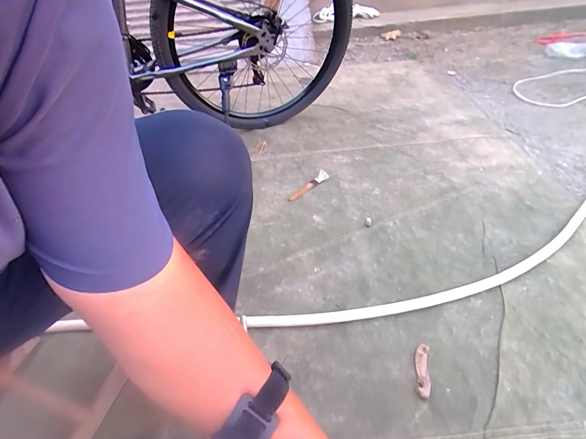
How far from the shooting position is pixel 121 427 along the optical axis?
0.56m

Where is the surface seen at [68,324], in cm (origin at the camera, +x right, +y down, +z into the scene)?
(-45.9, 21.6, 67.5)

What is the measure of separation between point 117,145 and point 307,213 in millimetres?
731

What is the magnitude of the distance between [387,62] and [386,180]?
1030 millimetres

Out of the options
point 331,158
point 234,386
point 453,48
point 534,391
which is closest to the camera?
point 234,386

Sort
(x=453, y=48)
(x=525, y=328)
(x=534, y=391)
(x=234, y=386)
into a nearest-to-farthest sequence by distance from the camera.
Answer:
(x=234, y=386) < (x=534, y=391) < (x=525, y=328) < (x=453, y=48)

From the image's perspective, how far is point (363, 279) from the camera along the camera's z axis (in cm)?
74.5

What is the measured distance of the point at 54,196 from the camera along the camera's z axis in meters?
0.18

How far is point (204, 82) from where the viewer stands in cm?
169.2

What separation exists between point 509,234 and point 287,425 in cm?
75.2

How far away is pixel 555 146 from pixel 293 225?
3.045 feet

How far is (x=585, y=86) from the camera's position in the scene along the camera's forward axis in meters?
1.37

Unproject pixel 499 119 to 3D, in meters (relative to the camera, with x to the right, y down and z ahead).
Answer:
(0.749, -0.364, 1.194)

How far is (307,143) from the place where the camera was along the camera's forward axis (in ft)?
3.89

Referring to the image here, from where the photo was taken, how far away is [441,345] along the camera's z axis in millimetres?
628

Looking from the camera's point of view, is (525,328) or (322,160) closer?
(525,328)

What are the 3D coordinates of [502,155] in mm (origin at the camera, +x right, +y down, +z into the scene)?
(655, -200, 1032)

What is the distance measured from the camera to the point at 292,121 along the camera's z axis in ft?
4.18

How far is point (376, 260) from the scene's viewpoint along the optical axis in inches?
30.75

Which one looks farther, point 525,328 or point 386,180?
point 386,180

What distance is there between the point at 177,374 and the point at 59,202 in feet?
0.53

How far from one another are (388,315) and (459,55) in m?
1.59
